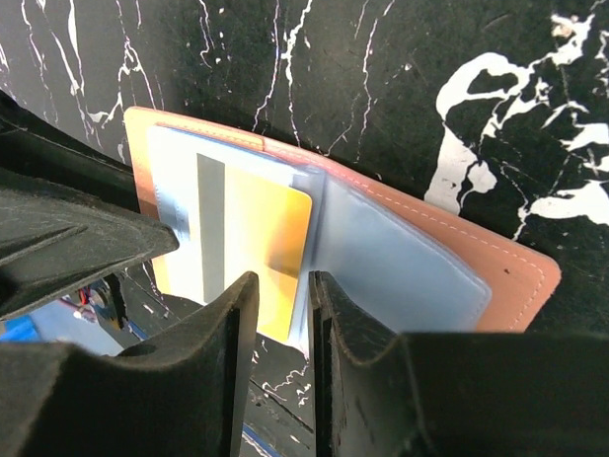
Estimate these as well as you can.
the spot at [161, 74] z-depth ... 0.166 m
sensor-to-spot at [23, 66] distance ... 0.242 m
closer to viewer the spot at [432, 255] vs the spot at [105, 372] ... the spot at [105, 372]
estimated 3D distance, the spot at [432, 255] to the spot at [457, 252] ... 0.007 m
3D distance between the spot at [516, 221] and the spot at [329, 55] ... 0.072 m
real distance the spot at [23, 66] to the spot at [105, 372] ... 0.284 m
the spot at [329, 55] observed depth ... 0.117 m
